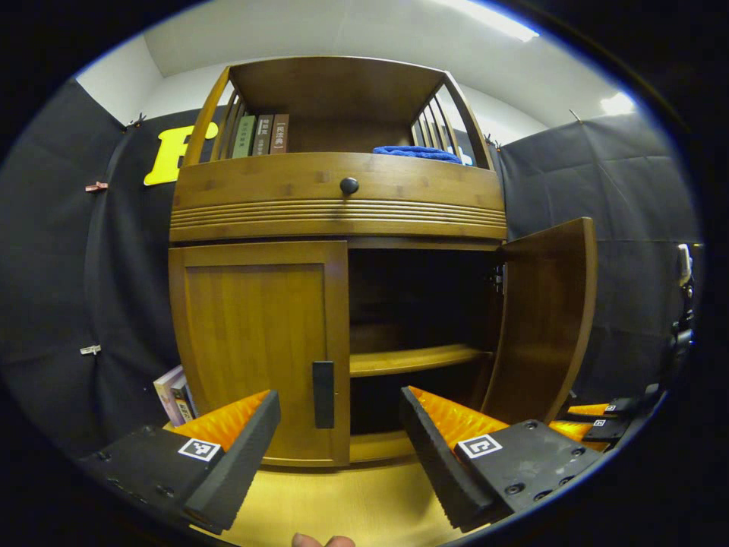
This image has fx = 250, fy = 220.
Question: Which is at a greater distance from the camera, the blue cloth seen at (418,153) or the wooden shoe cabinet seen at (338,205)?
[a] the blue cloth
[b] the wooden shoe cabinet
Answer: [a] the blue cloth

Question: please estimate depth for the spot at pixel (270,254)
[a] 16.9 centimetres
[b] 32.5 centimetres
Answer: [b] 32.5 centimetres

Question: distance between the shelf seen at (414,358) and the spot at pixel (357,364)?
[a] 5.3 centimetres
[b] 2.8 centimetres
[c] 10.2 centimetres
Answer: [c] 10.2 centimetres

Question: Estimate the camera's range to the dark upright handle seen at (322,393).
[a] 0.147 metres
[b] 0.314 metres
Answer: [b] 0.314 metres

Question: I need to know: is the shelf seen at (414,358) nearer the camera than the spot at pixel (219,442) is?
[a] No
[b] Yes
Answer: [a] No

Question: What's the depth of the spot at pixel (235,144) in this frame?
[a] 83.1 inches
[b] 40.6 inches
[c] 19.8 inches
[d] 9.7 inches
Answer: [c] 19.8 inches

